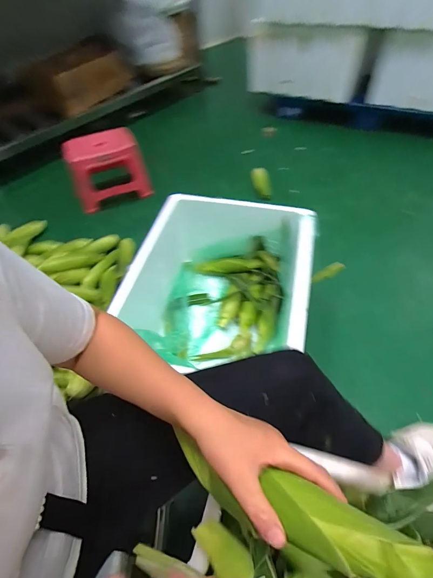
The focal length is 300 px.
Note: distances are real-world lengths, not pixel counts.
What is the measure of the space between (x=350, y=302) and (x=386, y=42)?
1476mm

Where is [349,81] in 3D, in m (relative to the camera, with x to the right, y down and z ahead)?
(0.766, -1.197, 1.756)

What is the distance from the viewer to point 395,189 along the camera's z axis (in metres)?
1.496

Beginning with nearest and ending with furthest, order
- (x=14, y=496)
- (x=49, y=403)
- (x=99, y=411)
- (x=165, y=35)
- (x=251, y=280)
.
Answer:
(x=14, y=496)
(x=49, y=403)
(x=99, y=411)
(x=251, y=280)
(x=165, y=35)

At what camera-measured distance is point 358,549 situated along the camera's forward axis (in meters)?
0.226

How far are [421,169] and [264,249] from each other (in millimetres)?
1022

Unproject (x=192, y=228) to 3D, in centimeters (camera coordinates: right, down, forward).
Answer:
(-8.4, -21.1, 105.6)

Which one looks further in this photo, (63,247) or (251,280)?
(63,247)

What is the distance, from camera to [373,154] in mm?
1592

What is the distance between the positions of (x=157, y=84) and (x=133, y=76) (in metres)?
0.170

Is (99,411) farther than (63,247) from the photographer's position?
No

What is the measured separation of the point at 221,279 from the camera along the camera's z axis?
1125 mm

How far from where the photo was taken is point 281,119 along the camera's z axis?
2.056 meters

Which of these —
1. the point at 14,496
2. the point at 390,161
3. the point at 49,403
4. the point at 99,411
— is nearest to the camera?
the point at 14,496

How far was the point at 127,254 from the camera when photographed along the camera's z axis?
1239 millimetres

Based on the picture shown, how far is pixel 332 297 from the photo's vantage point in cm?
111.4

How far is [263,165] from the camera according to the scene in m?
1.686

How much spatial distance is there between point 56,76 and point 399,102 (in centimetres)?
212.4

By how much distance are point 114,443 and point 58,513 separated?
212mm

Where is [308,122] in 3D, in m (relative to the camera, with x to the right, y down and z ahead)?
(0.600, -1.092, 1.991)

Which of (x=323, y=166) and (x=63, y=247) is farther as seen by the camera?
(x=323, y=166)

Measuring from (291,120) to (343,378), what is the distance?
174.1 cm

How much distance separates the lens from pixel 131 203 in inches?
60.65
